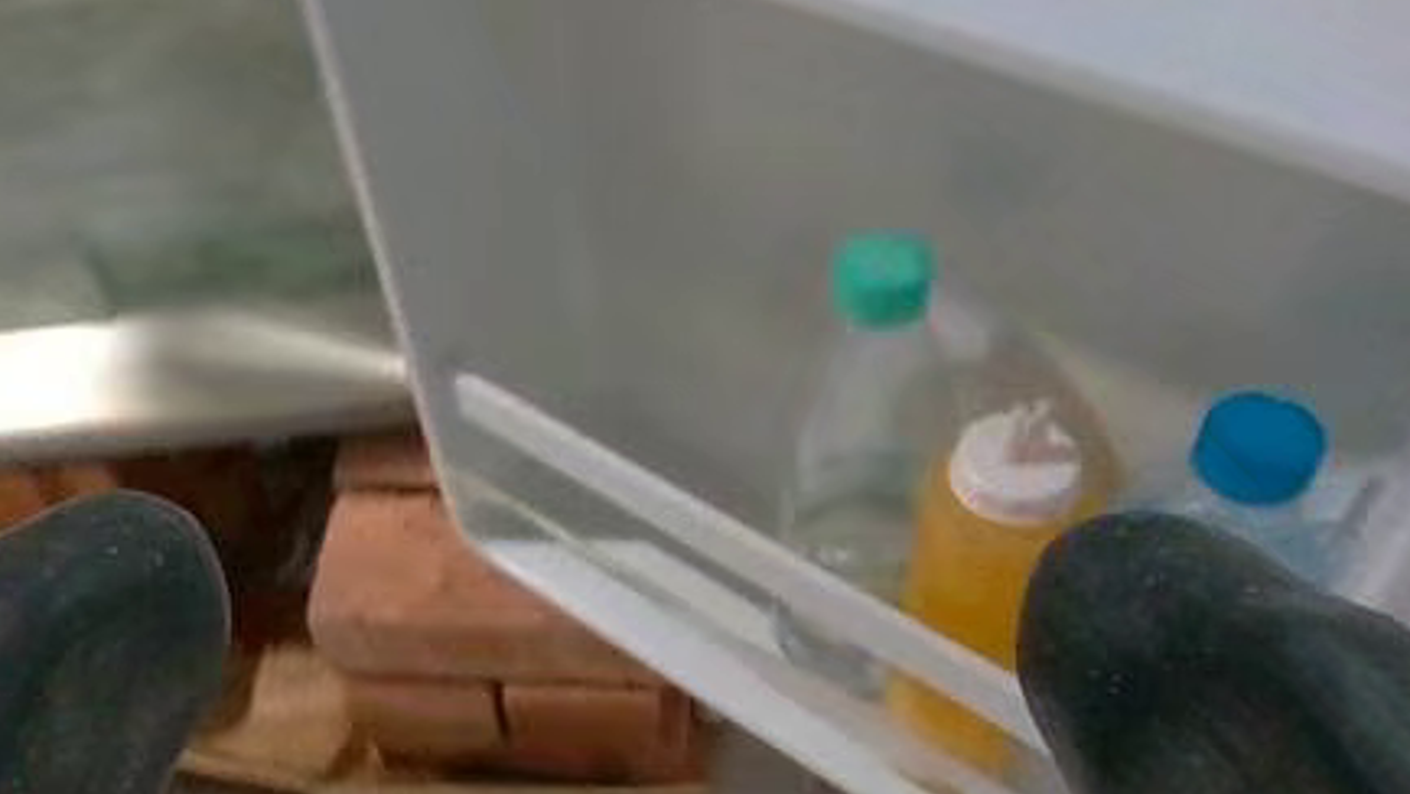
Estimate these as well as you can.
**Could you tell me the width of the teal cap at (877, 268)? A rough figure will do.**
0.03 m

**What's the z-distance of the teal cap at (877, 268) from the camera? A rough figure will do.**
0.39 m

